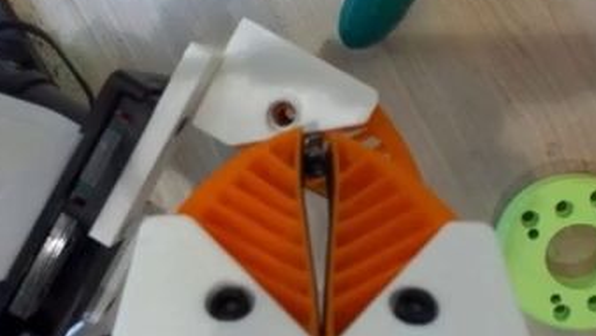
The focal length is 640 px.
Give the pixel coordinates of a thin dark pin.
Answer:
(312, 153)

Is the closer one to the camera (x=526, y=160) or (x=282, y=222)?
(x=282, y=222)

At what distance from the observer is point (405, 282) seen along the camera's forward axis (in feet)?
0.40

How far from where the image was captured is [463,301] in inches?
4.61

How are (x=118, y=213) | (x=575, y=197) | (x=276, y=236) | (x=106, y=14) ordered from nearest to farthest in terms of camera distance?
(x=276, y=236) < (x=118, y=213) < (x=575, y=197) < (x=106, y=14)

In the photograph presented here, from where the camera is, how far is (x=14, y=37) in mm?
405

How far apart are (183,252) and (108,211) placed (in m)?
0.09

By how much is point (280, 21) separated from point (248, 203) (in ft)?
0.84

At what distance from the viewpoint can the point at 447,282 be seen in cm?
12.2

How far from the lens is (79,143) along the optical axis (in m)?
0.21

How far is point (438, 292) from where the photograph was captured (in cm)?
11.9

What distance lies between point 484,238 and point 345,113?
91 mm

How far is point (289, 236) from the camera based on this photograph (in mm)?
140

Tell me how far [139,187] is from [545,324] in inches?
11.15

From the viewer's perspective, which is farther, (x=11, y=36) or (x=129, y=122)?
(x=11, y=36)

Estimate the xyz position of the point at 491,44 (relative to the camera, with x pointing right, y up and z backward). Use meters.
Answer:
(0.111, 0.071, -0.365)

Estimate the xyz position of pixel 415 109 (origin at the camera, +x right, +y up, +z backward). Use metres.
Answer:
(0.070, 0.035, -0.379)

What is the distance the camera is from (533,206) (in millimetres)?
362
